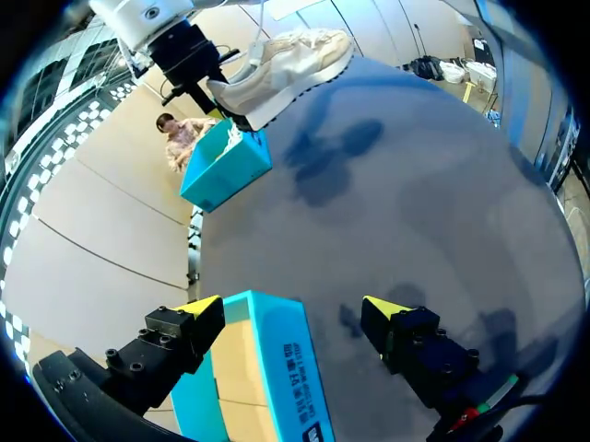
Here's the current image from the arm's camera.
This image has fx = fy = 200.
Less than 160 centimetres from the camera: is that where the point at [195, 219] is? Yes or no? no
Please report the distance between the lens and the point at [315, 334]. Answer in centimetres. Round it. Say it as you would aloud. thirty-one centimetres
At what distance from the camera does the point at [162, 225] appear? Answer in centimetres. Round it. Say it as you would aloud. one hundred seventy-nine centimetres
Now find how far the point at [371, 110] is from the point at [162, 225]. Answer in centimetres. Round it. Say it as you would aloud. two hundred fourteen centimetres
What is the depth value of the point at [451, 302]? Answer in centimetres. Round it. Say it as you would aloud. twenty-one centimetres
Order the point at [295, 362] and the point at [371, 110] by distance to the camera: which is closest? the point at [295, 362]
How much distance separates the camera from the point at [408, 147]? Answer in centimetres. Round it. Say it as you would aloud. thirty-six centimetres
